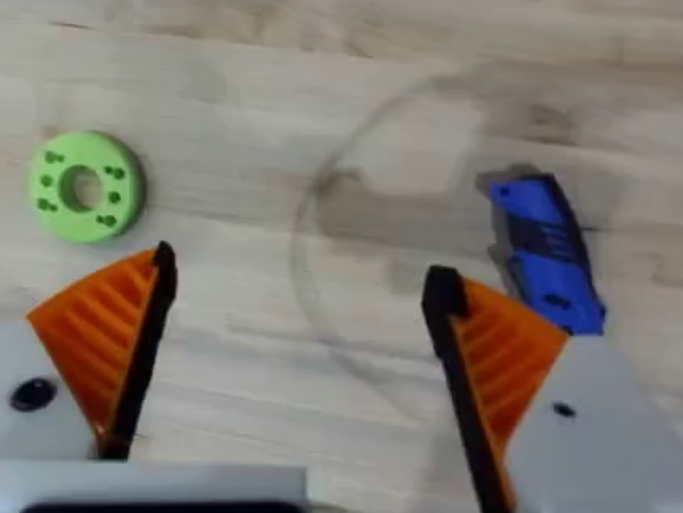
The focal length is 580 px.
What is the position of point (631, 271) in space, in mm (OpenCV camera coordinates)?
(208, 11, 441)

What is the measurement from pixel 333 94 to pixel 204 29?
109mm

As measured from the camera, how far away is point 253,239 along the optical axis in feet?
1.495

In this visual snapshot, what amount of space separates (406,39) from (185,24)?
0.165 metres

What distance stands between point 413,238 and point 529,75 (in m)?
0.140

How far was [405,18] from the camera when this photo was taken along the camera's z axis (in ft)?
1.371

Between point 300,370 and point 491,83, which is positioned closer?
point 491,83

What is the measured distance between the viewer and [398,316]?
18.08 inches

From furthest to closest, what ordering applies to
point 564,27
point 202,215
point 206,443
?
point 206,443 → point 202,215 → point 564,27

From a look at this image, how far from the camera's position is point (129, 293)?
0.585 ft

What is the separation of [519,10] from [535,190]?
5.02 inches

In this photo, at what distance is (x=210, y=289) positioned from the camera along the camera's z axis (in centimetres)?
46.6

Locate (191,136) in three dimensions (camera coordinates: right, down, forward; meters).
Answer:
(-0.117, -0.094, 0.444)

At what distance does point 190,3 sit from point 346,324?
272 millimetres

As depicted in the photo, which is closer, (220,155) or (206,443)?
(220,155)

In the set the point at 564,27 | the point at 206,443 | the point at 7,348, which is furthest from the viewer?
the point at 206,443

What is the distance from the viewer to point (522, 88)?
0.422m

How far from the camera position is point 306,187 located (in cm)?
44.5

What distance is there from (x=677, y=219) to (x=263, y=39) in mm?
324

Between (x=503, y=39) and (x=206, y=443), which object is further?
(x=206, y=443)

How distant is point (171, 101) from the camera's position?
1.443ft

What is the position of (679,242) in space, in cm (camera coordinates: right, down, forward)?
(23.8, -1.0, 43.5)

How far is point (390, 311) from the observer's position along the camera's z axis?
1.506 ft
